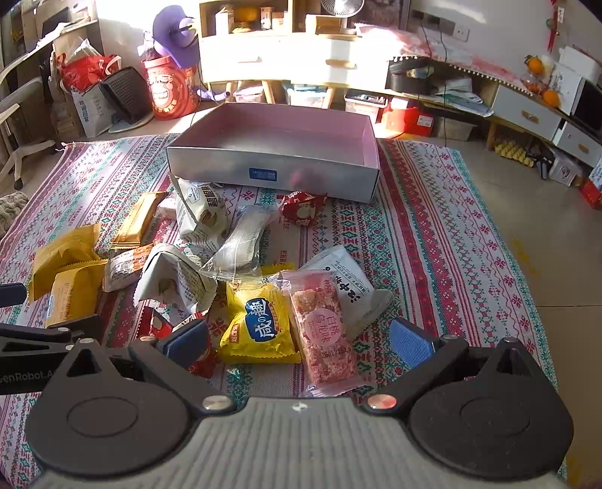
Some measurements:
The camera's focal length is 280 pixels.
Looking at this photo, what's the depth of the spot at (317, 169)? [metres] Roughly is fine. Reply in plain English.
In camera coordinates, the spot at (317, 169) has a depth of 0.27 m.
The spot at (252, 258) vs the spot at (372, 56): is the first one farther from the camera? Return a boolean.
False
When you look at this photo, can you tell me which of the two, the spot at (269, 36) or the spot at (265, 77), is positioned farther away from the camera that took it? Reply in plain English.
Depth comparison of the spot at (269, 36) and the spot at (265, 77): the farther is the spot at (265, 77).
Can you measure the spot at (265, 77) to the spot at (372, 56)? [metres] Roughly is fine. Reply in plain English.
As the crow flies, the spot at (265, 77) to the spot at (372, 56) is 0.43 m.
